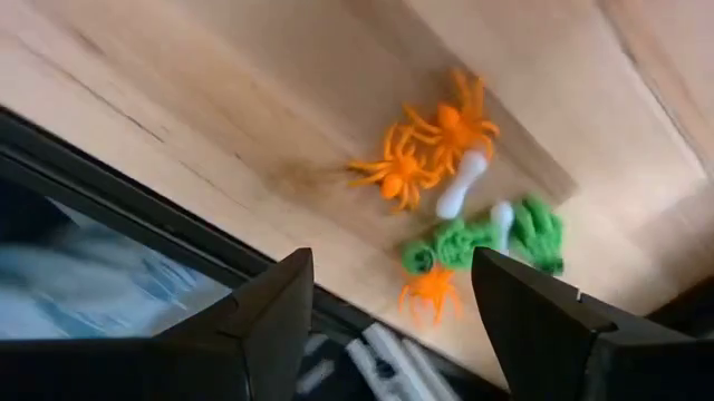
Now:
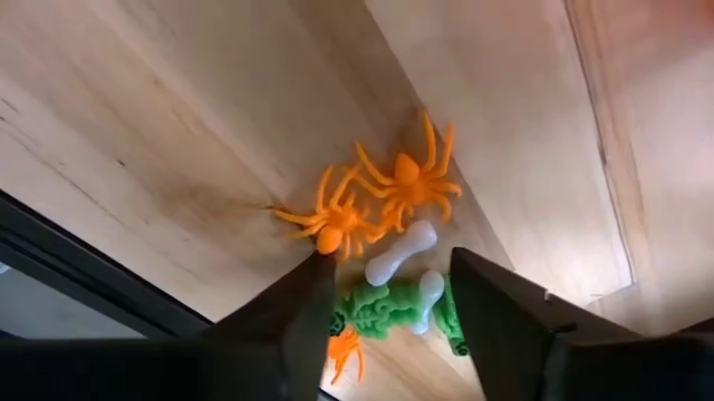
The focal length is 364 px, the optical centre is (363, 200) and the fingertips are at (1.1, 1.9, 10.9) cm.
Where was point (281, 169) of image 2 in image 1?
[351, 134]
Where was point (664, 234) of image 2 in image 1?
out of view
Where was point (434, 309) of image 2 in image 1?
[510, 237]
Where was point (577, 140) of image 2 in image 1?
[602, 51]
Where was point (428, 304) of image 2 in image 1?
[503, 234]
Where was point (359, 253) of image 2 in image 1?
[416, 199]
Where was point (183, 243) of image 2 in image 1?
[287, 214]
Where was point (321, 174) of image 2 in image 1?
[382, 133]
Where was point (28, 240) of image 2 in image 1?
[191, 242]
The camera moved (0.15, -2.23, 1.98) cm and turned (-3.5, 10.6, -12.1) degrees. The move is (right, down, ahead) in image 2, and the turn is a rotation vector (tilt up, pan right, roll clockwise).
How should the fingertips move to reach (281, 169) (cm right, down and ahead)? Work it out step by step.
Same point in image 1: (351, 134)
Lens distortion: small
Without the rotation = (351, 134) rotated by (3.5, -10.6, 12.1) degrees = (299, 101)
Shift in y = 101 - 169 = -68 px
Pixels from centre = 101 - 200 = -99 px
Depth = (focal length * move down - pixels from centre * move ahead) / shift = (364 * (-2.23) - (-99) * 1.98) / (-68) = (-811.72 - (-196.02)) / (-68) = -615.7 / (-68) = 9.1 cm
Right of the camera = (x - centre x) * depth / focal length = (281 - 363) * 9.1 / 364 = -2.0 cm
Down from the camera = (y - centre y) * depth / focal length = (169 - 200) * 9.1 / 364 = -0.8 cm
From the fingertips = (right, down, depth) - fingertips = (-2.0, -0.8, 9.1) - (1.1, 1.9, 10.9) = (-3.1, -2.7, -1.8) cm
Between the fingers? no
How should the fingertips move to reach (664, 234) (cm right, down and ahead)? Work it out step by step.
Same point in image 1: out of view, so can't triangulate
Depth by eye: about 12.1 cm
Right of the camera = (x - centre x) * depth / focal length = (664 - 363) * 12.1 / 364 = 10.0 cm
Down from the camera = (y - centre y) * depth / focal length = (234 - 200) * 12.1 / 364 = 1.1 cm
From the fingertips = (right, down, depth) - fingertips = (10.0, 1.1, 12.1) - (1.1, 1.9, 10.9) = (8.9, -0.8, 1.2) cm
Between the fingers? no
